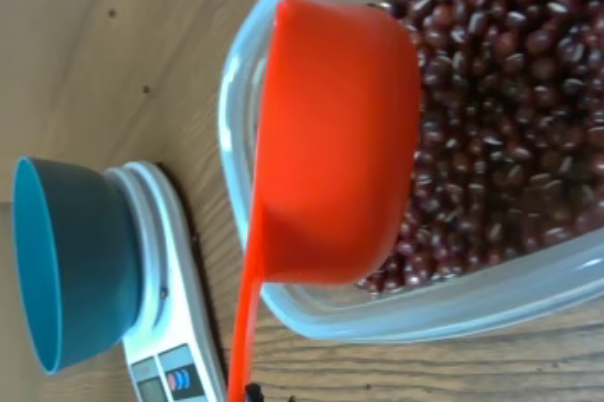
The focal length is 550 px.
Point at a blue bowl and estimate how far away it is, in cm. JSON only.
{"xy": [74, 232], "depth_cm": 35.9}
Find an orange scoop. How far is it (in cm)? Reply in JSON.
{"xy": [339, 115], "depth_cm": 9.7}
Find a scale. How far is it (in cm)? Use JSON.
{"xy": [170, 354], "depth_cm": 41.6}
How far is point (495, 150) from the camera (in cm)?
15.1
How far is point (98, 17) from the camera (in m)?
0.56
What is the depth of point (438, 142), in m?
0.17
